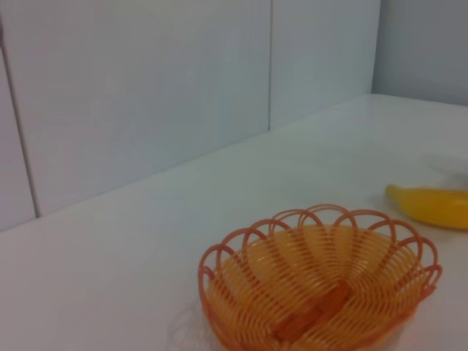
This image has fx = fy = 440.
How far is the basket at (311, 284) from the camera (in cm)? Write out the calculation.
Actual size: about 18.7 cm
Edges: (199, 277), (439, 277)
Apparent size = 439 - 199 = 240 px
Depth = focal length * actual size / apparent size = 440 * 18.7 / 240 = 34.3 cm
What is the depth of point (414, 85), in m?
0.922
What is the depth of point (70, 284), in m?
0.360
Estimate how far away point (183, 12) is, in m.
0.520
